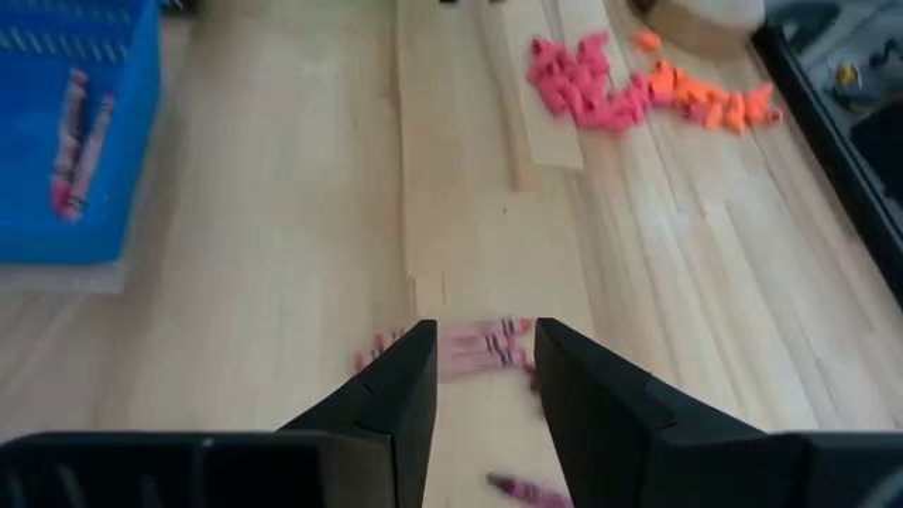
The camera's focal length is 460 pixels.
What is the current distance between the fingertips and the blue slotted plastic basket at [95, 35]?
A. 408 millimeters
B. 286 millimeters

B

